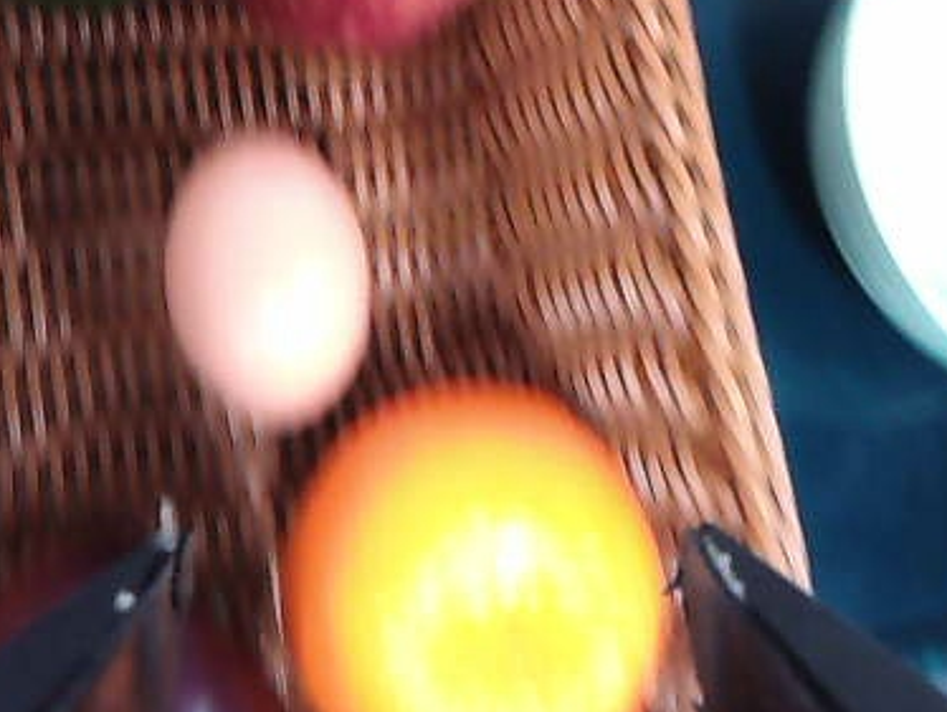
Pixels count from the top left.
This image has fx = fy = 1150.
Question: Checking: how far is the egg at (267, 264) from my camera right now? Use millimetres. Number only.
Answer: 233

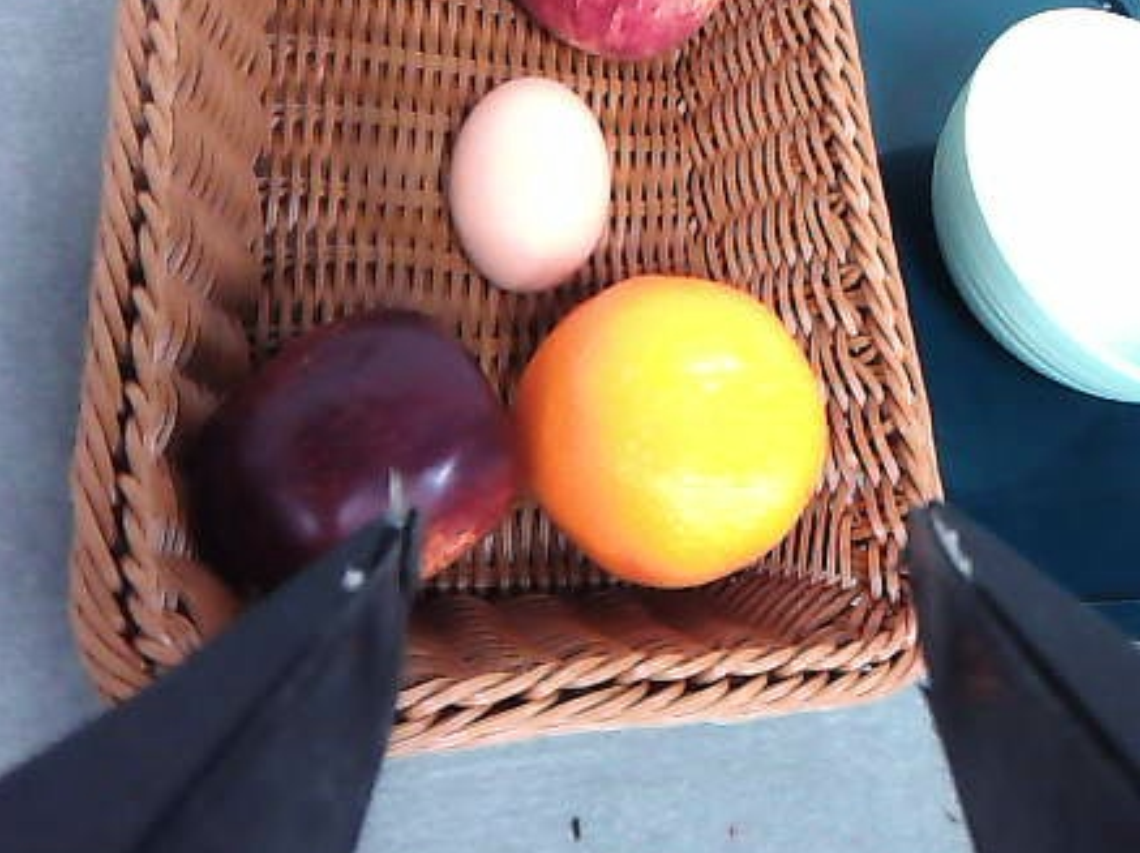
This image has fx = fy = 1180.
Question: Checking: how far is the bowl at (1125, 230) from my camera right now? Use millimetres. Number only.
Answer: 440

